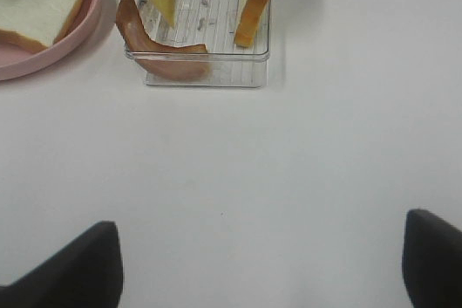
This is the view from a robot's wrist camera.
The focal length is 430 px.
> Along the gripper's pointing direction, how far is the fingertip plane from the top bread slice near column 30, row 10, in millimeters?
Roughly 377 millimeters.
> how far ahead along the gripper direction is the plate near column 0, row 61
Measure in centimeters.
Close to 34.6 centimeters.
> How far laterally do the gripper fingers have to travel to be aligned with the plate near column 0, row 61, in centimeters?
25.1 centimeters to the left, roughly.
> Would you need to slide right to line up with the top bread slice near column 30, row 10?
no
